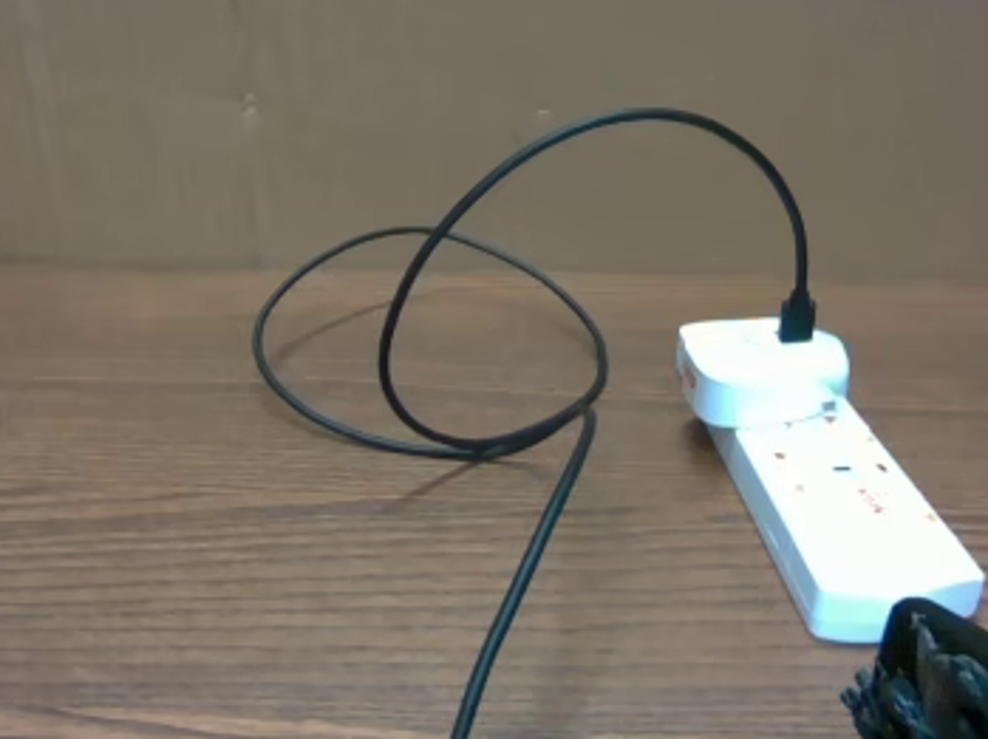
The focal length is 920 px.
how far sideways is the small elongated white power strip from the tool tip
Right 15.8 cm.
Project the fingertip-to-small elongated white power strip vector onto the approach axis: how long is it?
Roughly 19.7 cm.
